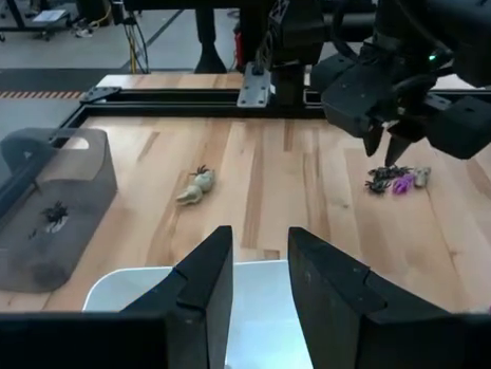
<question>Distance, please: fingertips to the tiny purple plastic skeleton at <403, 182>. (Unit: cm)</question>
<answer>about 38.3 cm</answer>
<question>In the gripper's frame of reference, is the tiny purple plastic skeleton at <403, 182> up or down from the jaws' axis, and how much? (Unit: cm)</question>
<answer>9.2 cm down</answer>
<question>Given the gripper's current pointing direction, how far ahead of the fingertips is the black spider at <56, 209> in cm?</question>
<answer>about 30.4 cm</answer>
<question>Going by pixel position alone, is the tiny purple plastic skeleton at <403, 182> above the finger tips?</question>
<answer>yes</answer>
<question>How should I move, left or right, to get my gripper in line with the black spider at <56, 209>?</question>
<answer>left</answer>
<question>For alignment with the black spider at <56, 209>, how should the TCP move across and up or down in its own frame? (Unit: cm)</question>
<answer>23.6 cm left / 12.9 cm down</answer>
